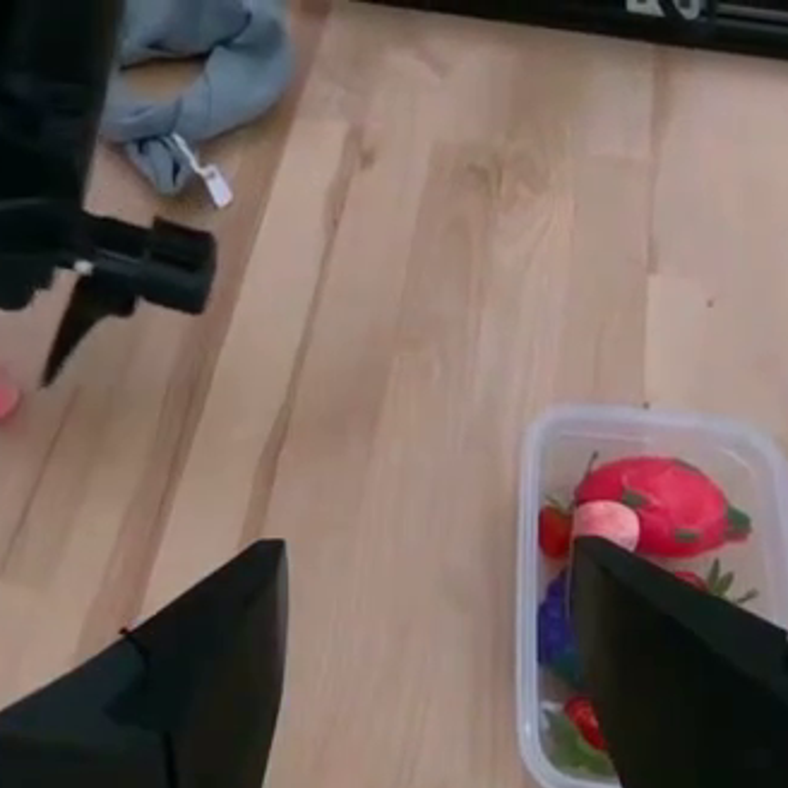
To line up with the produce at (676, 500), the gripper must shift right.
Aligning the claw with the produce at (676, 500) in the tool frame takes 5.3 inches to the right and 3.6 inches down.
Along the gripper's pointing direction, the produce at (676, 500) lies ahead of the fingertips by 8.7 inches.
